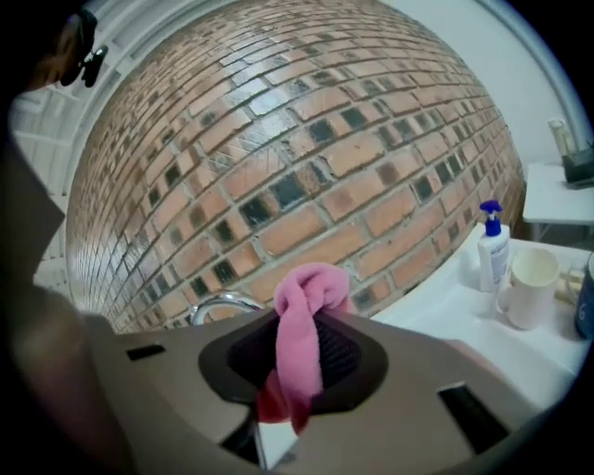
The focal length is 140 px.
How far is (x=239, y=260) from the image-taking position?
245 millimetres

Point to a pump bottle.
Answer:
(492, 244)

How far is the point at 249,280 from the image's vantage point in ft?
0.816

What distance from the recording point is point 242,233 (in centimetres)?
24.0

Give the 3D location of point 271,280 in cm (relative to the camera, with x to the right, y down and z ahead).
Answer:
(-4.5, 8.3, 24.7)

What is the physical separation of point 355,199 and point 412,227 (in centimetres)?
13.3

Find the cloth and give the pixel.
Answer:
(309, 301)

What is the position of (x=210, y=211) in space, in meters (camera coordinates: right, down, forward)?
(-0.162, -0.046, 0.238)

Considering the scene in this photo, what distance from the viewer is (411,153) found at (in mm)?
210

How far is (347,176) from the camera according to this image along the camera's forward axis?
0.222 m

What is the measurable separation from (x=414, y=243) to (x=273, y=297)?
296 millimetres

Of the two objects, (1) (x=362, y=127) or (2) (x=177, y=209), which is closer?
(1) (x=362, y=127)

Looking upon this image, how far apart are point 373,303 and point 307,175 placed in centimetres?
27.6

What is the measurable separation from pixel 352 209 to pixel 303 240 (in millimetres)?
99

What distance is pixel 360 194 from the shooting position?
0.224m

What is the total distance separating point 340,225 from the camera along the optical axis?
0.760 ft

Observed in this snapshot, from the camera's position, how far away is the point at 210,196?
23.5 cm

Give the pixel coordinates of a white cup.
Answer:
[529, 289]
